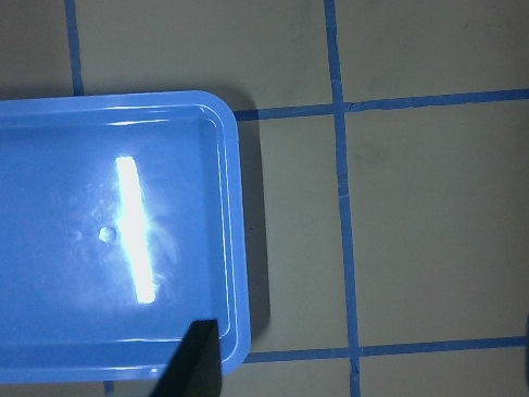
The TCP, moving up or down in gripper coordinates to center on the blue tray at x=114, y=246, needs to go 0.075 m down.
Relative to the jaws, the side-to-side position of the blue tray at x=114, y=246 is 0.223 m to the left.
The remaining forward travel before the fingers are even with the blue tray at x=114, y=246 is 0.321 m.
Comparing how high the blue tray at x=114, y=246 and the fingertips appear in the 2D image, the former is higher.
